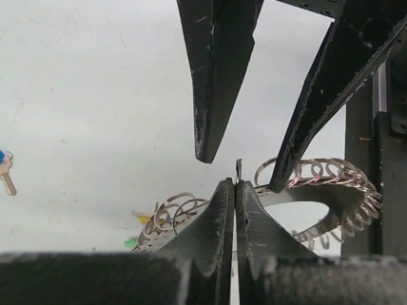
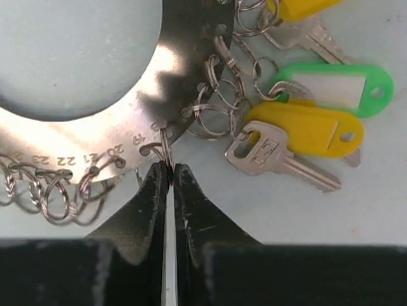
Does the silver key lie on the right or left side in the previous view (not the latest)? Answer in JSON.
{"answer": "left"}

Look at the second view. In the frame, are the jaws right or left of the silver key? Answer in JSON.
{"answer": "left"}

